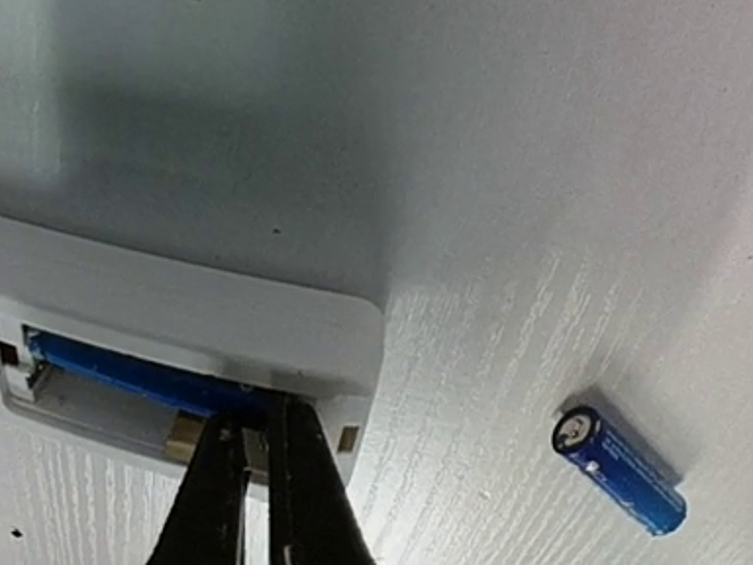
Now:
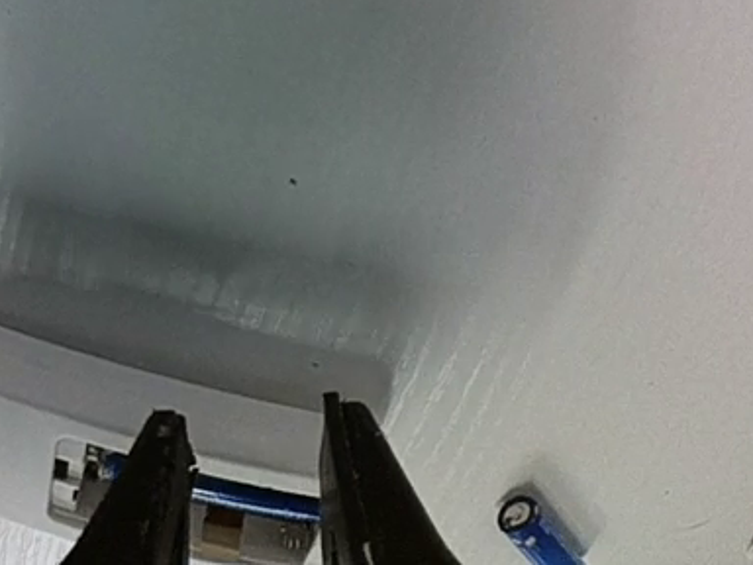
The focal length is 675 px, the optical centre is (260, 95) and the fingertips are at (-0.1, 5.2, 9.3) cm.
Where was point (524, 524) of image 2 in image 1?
[582, 445]
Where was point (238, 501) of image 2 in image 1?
[193, 398]
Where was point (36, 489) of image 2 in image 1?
out of view
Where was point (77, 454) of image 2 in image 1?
[17, 336]
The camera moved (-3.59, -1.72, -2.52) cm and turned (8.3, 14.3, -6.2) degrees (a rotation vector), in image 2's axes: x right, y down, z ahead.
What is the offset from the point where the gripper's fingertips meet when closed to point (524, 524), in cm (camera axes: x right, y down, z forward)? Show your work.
Same point in image 1: (582, 445)
Lens distortion: too large to triangulate
Depth ≈ 12.5 cm
Right of the camera ≈ 6.0 cm
Down from the camera ≈ 9.8 cm
From the fingertips = (right, down, depth) - fingertips = (6.0, 9.8, 12.5) - (-0.1, 5.2, 9.3) = (6.1, 4.6, 3.2) cm
Between the fingers? no
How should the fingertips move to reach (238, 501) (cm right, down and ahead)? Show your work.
Same point in image 1: (193, 398)
Lens distortion: noticeable, but triangulation still works here
With the camera's turn undone = (193, 398) rotated by (-8.3, -14.3, 6.2) degrees = (-43, 531)
Disparity in x = -43 - 238 = -281 px
Pixels from centre = -43 - 260 = -303 px
Depth = (focal length · move right - pixels from centre · move ahead) / disparity = (675 · (-3.59) - (-303) · (-2.52)) / (-281) = (-2423.25 - 763.56) / (-281) = -3186.81 / (-281) = 11.3 cm
Right of the camera ≈ -0.4 cm
Down from the camera ≈ 7.7 cm
From the fingertips = (right, down, depth) - fingertips = (-0.4, 7.7, 11.3) - (-0.1, 5.2, 9.3) = (-0.3, 2.5, 2.0) cm
Between the fingers? no
